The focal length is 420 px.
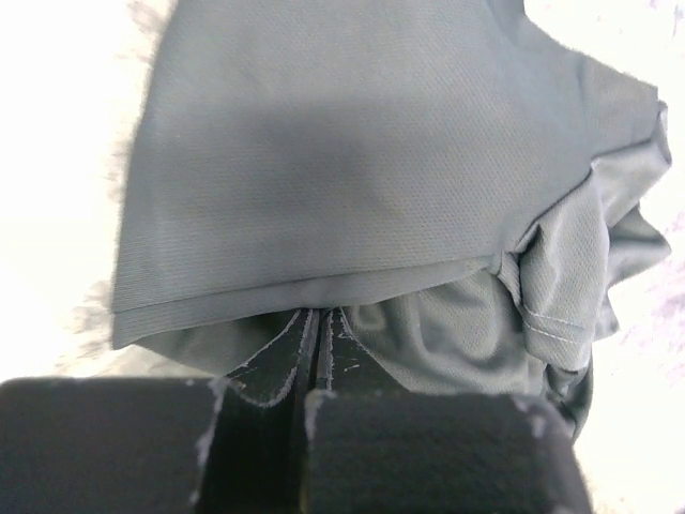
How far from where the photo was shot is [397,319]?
151 mm

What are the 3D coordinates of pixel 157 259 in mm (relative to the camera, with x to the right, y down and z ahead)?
(-53, 0, 121)

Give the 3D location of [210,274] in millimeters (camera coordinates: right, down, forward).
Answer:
(-38, 4, 122)

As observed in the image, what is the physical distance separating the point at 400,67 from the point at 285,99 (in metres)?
0.037

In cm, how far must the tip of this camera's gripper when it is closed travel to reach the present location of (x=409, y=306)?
3.0

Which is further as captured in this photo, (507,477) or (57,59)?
(57,59)

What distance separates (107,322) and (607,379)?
1.025ft

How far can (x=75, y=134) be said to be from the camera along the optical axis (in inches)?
4.91

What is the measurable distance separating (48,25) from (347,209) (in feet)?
0.325

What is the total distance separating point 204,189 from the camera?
120 mm

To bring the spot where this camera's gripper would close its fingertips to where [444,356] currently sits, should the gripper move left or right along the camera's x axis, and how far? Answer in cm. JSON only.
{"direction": "right", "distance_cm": 4.5}

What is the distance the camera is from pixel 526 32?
174 mm

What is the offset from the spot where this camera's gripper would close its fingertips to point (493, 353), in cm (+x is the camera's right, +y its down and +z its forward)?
(6.7, 2.0, 1.9)

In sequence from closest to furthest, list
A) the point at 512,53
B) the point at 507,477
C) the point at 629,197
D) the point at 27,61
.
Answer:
the point at 507,477 → the point at 27,61 → the point at 512,53 → the point at 629,197

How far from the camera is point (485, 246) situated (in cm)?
13.7

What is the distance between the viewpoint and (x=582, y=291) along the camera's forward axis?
155 mm

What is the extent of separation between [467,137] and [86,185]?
12.0 cm

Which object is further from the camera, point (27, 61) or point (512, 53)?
point (512, 53)

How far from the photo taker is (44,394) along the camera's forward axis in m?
0.033

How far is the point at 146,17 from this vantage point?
0.416 ft

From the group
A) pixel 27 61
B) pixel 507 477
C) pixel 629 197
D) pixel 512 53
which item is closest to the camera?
pixel 507 477

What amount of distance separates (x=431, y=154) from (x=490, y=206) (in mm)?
26

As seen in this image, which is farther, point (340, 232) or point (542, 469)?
point (340, 232)

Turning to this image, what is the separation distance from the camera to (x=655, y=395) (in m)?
0.331

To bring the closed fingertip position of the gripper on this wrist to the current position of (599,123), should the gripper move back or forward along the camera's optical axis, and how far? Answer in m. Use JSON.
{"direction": "forward", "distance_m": 0.020}

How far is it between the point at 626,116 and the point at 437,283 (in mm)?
117

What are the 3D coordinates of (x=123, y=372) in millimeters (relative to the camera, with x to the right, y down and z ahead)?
(-76, 39, 145)
